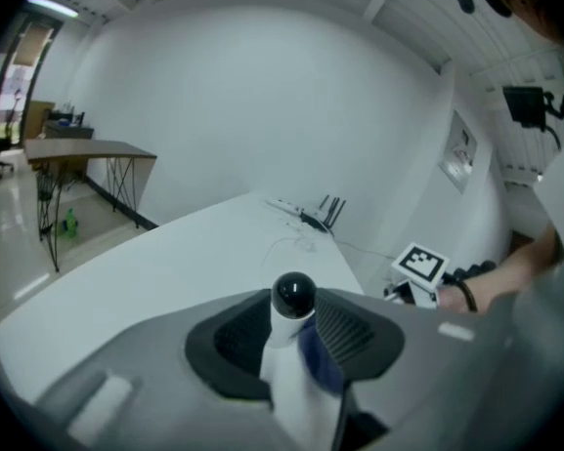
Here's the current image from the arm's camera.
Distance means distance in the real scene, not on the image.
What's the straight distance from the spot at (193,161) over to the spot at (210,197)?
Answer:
~31.6 cm
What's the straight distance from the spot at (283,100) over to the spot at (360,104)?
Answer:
~53.6 cm
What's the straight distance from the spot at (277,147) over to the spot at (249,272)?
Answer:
~88.1 cm
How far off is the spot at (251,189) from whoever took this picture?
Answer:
~103.6 cm
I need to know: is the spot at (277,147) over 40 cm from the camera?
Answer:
yes
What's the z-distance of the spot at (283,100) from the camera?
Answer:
~81.5 cm
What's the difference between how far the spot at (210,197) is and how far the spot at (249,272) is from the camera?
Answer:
~72.6 cm
